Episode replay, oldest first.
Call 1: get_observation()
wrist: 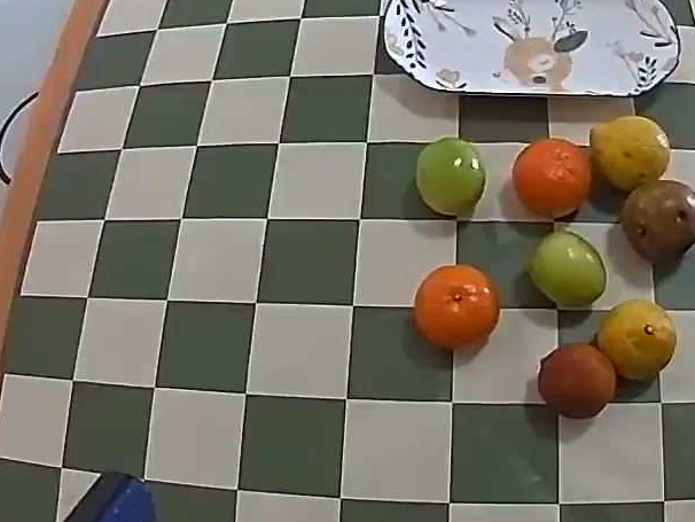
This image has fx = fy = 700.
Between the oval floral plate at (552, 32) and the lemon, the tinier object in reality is the lemon.
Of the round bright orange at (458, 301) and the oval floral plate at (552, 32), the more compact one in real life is the round bright orange.
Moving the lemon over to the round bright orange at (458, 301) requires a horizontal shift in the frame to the left.
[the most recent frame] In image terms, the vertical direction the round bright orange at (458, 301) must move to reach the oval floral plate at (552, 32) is up.
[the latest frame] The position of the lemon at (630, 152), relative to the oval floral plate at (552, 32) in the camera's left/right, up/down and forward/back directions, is 4 cm right, 13 cm down and 10 cm back.
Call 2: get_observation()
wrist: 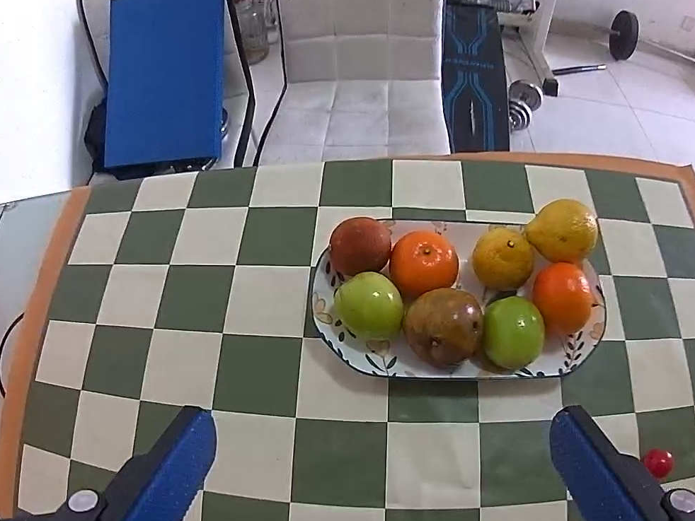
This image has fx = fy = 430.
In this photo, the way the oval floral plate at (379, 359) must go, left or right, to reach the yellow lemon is right.
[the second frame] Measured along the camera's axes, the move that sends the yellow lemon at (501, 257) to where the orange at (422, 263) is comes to 7 cm left, 1 cm down and 0 cm forward.
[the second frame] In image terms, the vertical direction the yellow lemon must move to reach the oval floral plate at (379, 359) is down.
